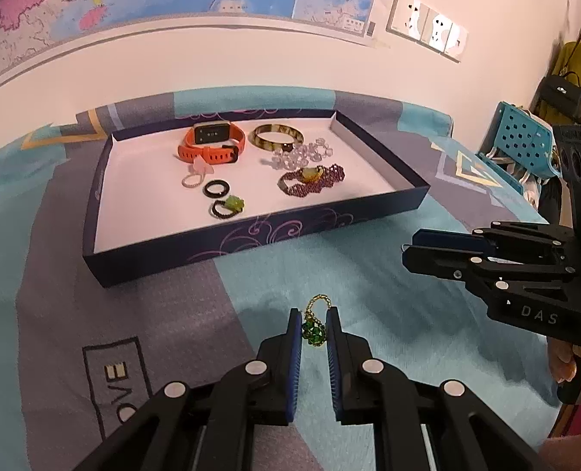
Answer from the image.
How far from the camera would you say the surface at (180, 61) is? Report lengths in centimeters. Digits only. 27.6
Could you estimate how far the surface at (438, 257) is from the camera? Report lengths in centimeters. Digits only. 14.3
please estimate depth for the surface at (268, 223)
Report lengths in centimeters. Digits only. 17.4
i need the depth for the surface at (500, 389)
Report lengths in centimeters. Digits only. 12.3
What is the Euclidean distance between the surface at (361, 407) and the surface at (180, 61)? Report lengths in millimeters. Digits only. 393
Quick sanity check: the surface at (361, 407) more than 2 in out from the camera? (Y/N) Y
